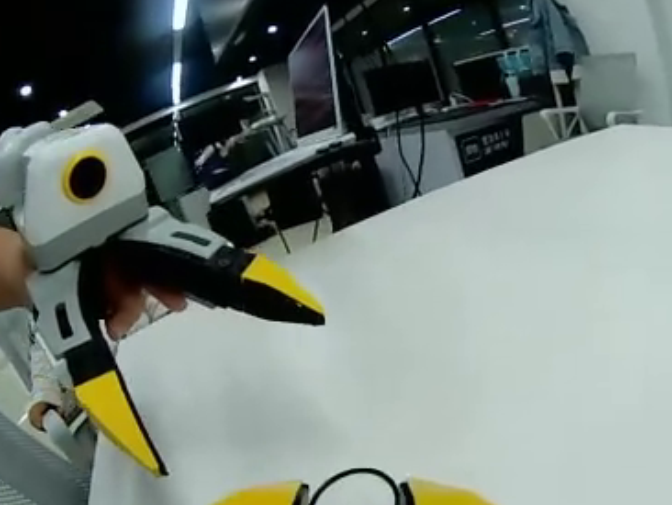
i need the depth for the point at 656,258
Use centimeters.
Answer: 24.1 centimeters.
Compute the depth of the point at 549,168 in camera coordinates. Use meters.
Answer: 0.569 meters.
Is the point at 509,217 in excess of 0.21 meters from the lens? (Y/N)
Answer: Y.
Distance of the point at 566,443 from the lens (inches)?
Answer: 5.5 inches.
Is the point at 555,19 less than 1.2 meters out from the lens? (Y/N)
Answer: N.
